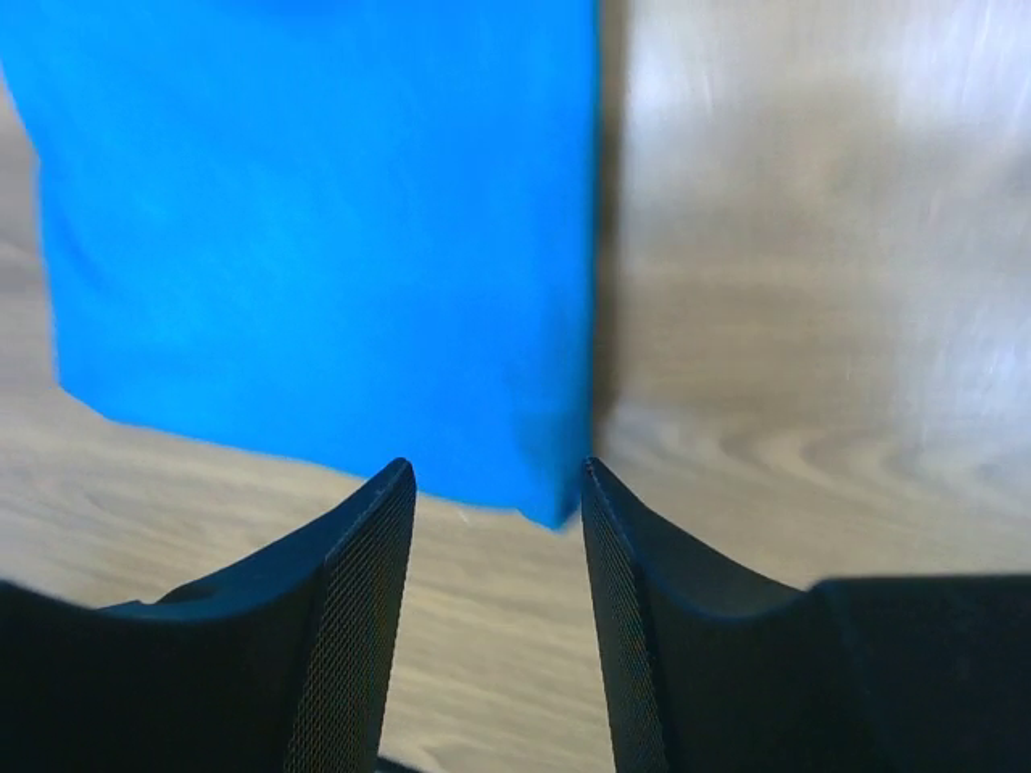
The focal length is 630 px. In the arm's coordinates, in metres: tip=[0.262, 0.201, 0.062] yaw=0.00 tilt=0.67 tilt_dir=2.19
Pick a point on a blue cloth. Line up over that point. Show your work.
Blue cloth: at (316, 208)
Going straight down, the gripper lands at: (553, 417)
Gap right in the picture ≈ -0.076 m
Gap up in the picture ≈ 0.057 m
Picture right, in the arm's axes = (cos(yaw), sin(yaw)) = (cos(0.00), sin(0.00)) = (1.000, 0.000)
Picture up, in the arm's axes = (-sin(yaw), cos(yaw)) = (0.000, 1.000)
Move = gap right × picture right + gap up × picture up = -0.076 × (1.000, 0.000) + 0.057 × (0.000, 1.000) = (-0.076, 0.057) m
Target = tip + move = (0.262, 0.201) + (-0.076, 0.057) = (0.186, 0.258) m
Length of the move = √((-0.076)² + 0.057²) = 0.095 m
Already lined up (within 0.02 m)? 0.095 ≥ 0.02, so no
